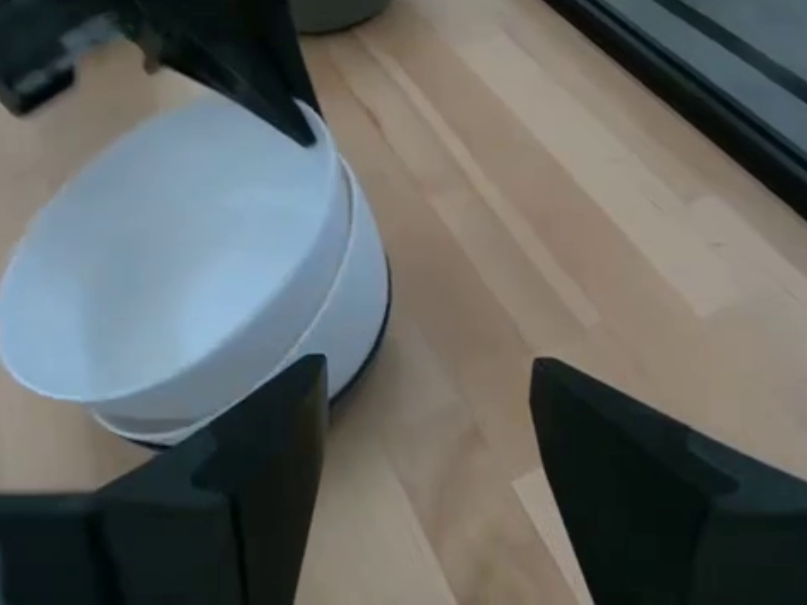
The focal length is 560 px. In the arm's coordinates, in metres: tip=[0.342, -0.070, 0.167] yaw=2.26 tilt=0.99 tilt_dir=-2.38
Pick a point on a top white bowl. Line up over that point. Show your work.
Top white bowl: at (170, 273)
Spot straight below the gripper: (451, 561)
Error right in the image ≈ -0.131 m
Error up in the image ≈ 0.123 m
Image right, in the arm's axes = (cos(yaw), sin(yaw)) = (cos(2.26), sin(2.26)) = (-0.636, 0.772)
Image up, in the arm's axes = (-sin(yaw), cos(yaw)) = (-0.772, -0.636)
Move = error right × image right + error up × image up = -0.131 × (-0.636, 0.772) + 0.123 × (-0.772, -0.636) = (-0.012, -0.179) m
Target = tip + move = (0.342, -0.070) + (-0.012, -0.179) = (0.330, -0.249) m
Length of the move = √((-0.012)² + (-0.179)²) = 0.179 m
Lined up before the move (within 0.02 m)? 0.179 ≥ 0.02, so no
